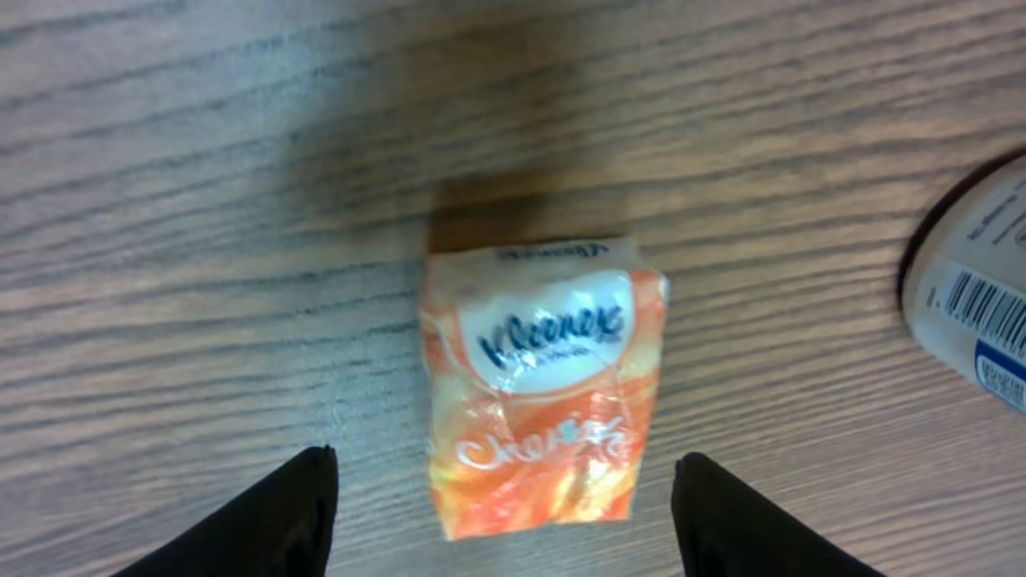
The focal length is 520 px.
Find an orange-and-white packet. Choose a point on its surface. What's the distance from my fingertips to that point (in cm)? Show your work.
Where the fingertips would meet: at (507, 477), depth ≈ 9.5 cm
Orange-and-white packet: at (542, 313), depth ≈ 10.1 cm
Ahead = object depth - fingertip depth = 10.1 - 9.5 = 0.6 cm
Right of the fingertips ≈ 0.7 cm
Down from the fingertips ≈ -3.0 cm
Distance = √(ahead² + right² + down²) = √(0.6² + 0.7² + (-3.0)²) = 3.1 cm
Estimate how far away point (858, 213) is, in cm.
13.8
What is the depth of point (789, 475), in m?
0.186
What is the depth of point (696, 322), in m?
0.146
